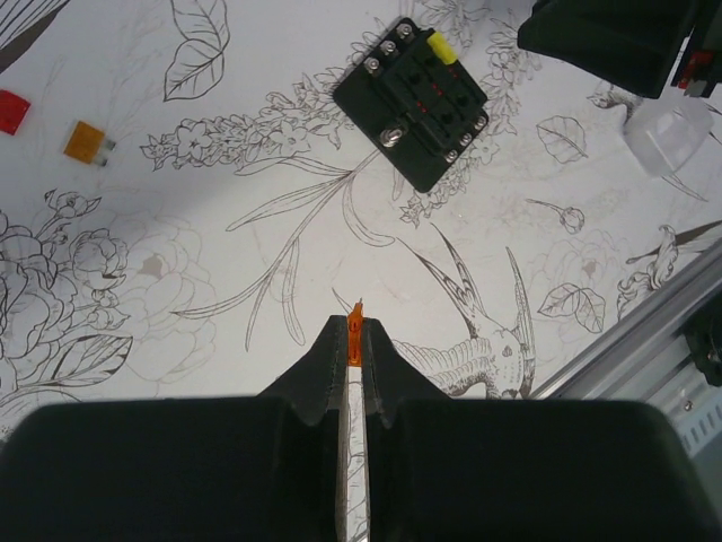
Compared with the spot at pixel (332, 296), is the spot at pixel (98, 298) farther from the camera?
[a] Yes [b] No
b
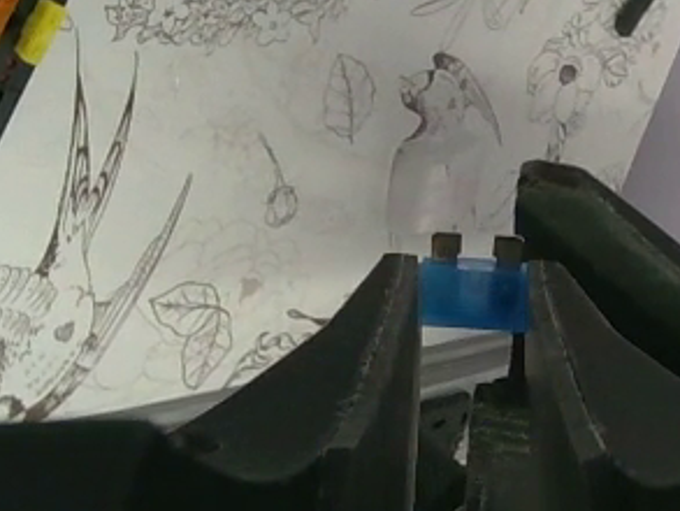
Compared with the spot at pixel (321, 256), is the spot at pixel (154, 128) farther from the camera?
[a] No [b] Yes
a
